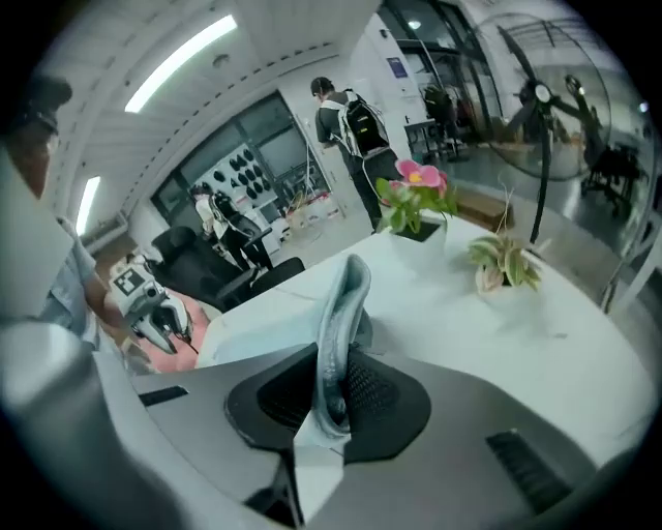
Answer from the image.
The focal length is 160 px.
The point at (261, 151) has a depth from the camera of 2.30 m.
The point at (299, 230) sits 2.64 m from the camera.
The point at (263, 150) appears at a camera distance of 2.30 m.
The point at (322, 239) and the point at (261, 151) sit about 2.04 m from each other.
